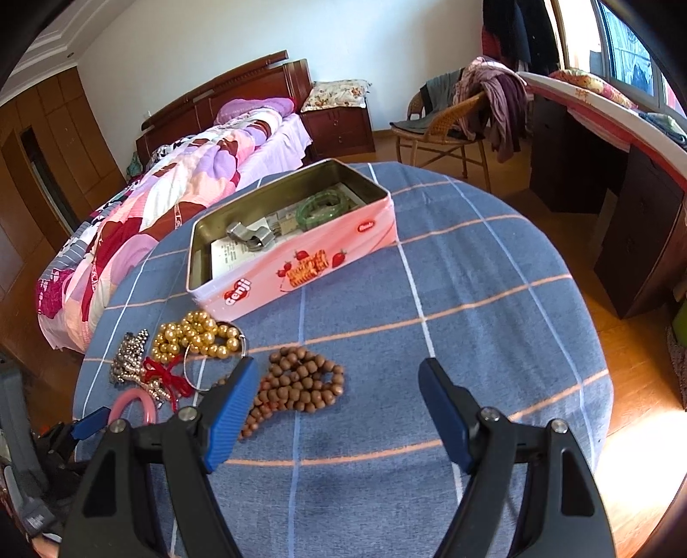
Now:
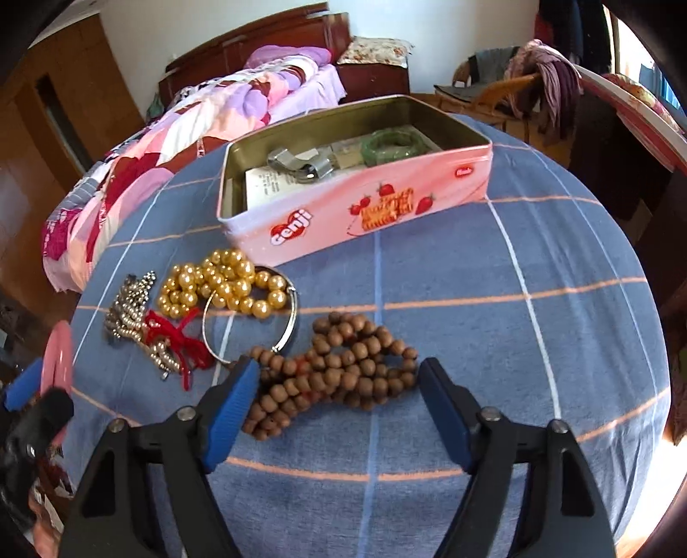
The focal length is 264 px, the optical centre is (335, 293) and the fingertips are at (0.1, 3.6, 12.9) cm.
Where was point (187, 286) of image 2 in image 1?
[171, 339]
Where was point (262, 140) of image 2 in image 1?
[221, 215]
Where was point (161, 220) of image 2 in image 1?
[148, 286]
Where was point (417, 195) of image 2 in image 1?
[329, 254]
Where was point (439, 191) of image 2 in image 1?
[347, 246]
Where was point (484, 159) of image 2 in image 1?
[385, 211]
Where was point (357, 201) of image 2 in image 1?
[282, 267]
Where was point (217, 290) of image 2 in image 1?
[192, 341]
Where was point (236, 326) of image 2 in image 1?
[207, 365]
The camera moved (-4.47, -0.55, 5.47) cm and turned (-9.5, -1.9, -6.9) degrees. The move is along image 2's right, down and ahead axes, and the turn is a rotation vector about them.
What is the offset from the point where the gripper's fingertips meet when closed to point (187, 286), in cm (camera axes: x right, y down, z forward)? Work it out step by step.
Same point in image 1: (171, 339)
Lens distortion: too large to triangulate
Estimated depth ≈ 15.3 cm
Right of the camera ≈ -9.7 cm
Down from the camera ≈ -0.4 cm
From the fingertips = (right, down, depth) - fingertips = (-9.7, -0.4, 15.3) - (0.1, 3.6, 12.9) = (-9.8, -4.0, 2.4) cm
Between the fingers? no
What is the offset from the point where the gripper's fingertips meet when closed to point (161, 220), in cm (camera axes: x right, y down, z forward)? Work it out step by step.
Same point in image 1: (148, 286)
Lens distortion: too large to triangulate
Estimated depth ≈ 24.1 cm
Right of the camera ≈ -19.5 cm
Down from the camera ≈ -8.2 cm
From the fingertips = (right, down, depth) - fingertips = (-19.5, -8.2, 24.1) - (0.1, 3.6, 12.9) = (-19.6, -11.8, 11.2) cm
Between the fingers? no
